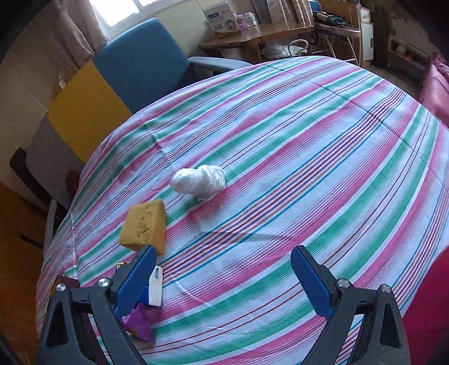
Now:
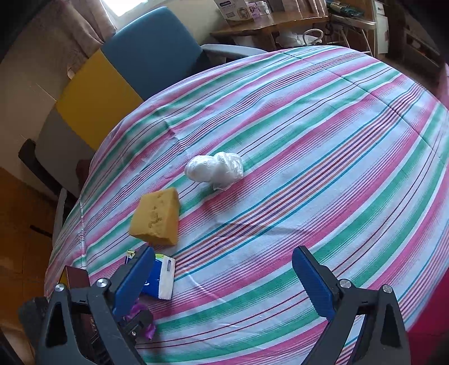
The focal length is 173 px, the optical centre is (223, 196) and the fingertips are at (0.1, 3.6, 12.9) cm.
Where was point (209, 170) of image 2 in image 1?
[192, 182]
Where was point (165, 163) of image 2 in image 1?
[153, 176]
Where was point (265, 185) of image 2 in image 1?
[245, 195]
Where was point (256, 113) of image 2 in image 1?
[238, 127]
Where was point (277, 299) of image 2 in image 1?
[260, 301]
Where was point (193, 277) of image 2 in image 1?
[180, 283]
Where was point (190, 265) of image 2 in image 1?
[177, 272]
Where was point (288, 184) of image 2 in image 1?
[268, 193]
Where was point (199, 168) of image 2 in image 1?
[183, 180]
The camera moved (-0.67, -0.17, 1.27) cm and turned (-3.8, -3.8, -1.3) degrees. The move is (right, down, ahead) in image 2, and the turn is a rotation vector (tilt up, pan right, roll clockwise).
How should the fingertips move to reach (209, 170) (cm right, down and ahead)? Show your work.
In image 1: (192, 182)
Lens distortion: small
With the camera's turn undone = (192, 182) rotated by (3.8, 3.8, 1.3) degrees = (204, 170)
Shift in x = 204 - 209 = -5 px, too small to triangulate
Depth by eye ~ 19.0 cm
Right of the camera = (x - centre x) * depth / focal length = (209 - 223) * 19.0 / 173 = -1.5 cm
Down from the camera = (y - centre y) * depth / focal length = (170 - 196) * 19.0 / 173 = -2.9 cm
From the fingertips = (right, down, depth) - fingertips = (-1.5, -2.9, 19.0) - (0.1, 3.6, 12.9) = (-1.6, -6.5, 6.1) cm
Would closing now pinch that exact spot? no
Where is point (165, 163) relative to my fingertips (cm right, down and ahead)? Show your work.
In image 1: (153, 176)
Lens distortion: small
With the camera's turn undone = (153, 176) rotated by (3.8, 3.8, 1.3) degrees = (166, 163)
Shift in x = 166 - 165 = 1 px, too small to triangulate
Depth by eye ~ 27.8 cm
Right of the camera ~ -9.7 cm
Down from the camera ~ -5.5 cm
From the fingertips = (right, down, depth) - fingertips = (-9.7, -5.5, 27.8) - (0.1, 3.6, 12.9) = (-9.8, -9.1, 14.9) cm
Would closing now pinch that exact spot? no
